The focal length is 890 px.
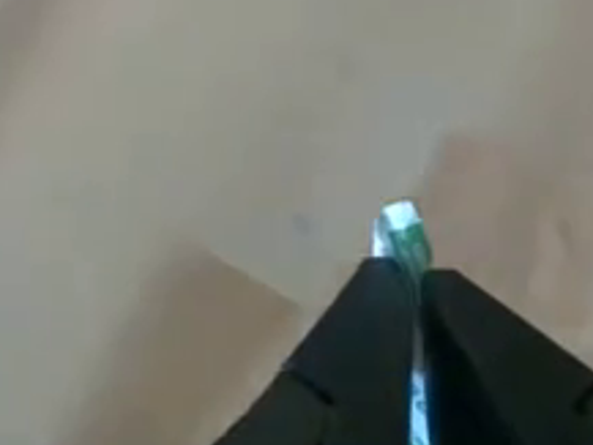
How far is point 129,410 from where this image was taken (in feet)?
0.640

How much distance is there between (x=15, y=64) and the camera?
0.204 metres

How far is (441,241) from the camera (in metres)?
0.190

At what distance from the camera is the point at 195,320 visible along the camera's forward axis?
0.639ft

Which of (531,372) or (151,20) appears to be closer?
(531,372)

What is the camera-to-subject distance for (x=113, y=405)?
7.70 inches

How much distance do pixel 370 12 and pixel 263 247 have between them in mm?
57

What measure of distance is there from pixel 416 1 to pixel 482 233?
54 millimetres

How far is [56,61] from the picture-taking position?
8.00 inches

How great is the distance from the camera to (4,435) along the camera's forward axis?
0.649 feet

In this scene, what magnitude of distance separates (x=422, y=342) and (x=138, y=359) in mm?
116

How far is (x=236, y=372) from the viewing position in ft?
0.633

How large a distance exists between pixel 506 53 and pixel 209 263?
0.262 ft

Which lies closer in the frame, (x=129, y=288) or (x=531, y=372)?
(x=531, y=372)

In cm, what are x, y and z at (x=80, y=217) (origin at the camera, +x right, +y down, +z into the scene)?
(-4.8, -0.2, 20.0)

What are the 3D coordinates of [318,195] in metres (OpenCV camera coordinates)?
(0.005, -0.006, 0.194)

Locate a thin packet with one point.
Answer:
[403, 230]
